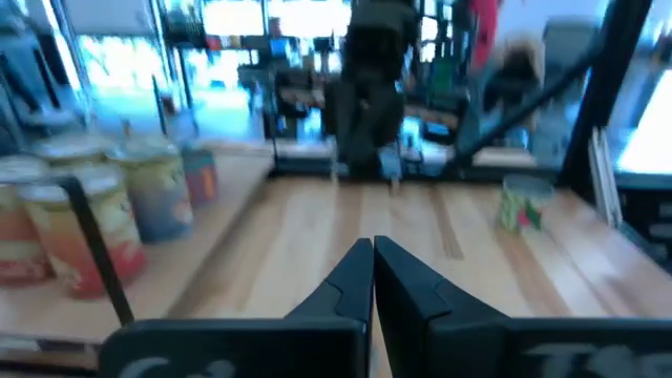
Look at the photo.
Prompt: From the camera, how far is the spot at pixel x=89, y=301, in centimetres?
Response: 28.5 centimetres

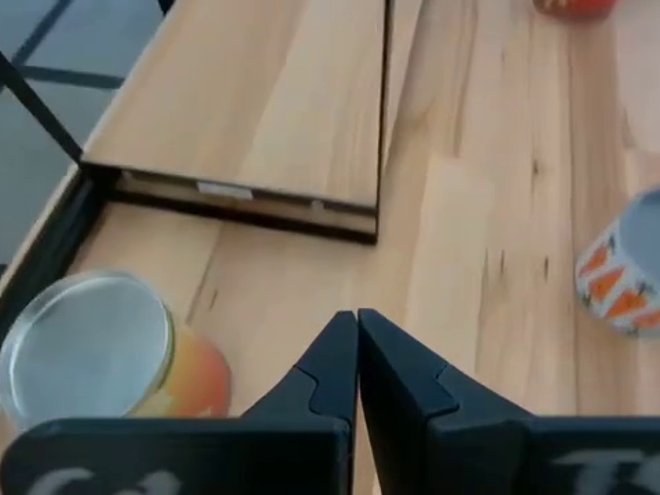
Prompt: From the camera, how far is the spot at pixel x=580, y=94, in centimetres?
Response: 34.8 centimetres

